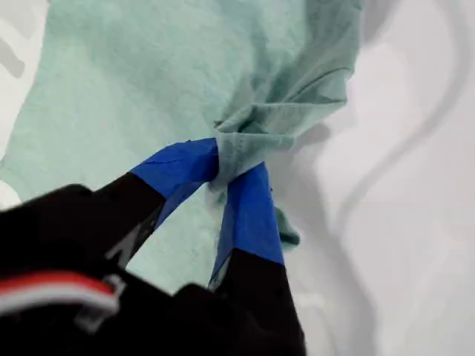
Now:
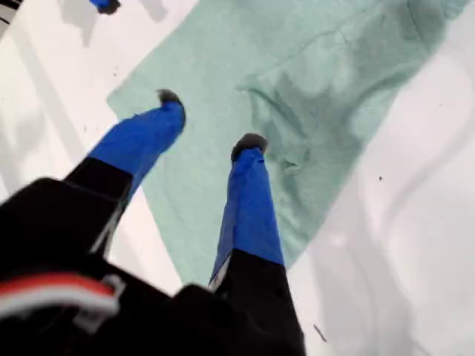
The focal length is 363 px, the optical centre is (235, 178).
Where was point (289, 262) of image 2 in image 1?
hidden
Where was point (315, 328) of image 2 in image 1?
out of view
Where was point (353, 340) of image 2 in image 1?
out of view
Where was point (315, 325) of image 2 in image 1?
out of view
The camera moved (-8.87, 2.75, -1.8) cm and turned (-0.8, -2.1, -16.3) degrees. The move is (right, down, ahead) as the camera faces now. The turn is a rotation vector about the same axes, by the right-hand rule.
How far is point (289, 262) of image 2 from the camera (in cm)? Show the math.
Match in image 1: hidden, so can't triangulate
Depth by eye ≈ 37.0 cm
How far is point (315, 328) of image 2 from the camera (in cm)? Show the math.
Match in image 1: out of view, so can't triangulate
Depth by eye ≈ 36.1 cm
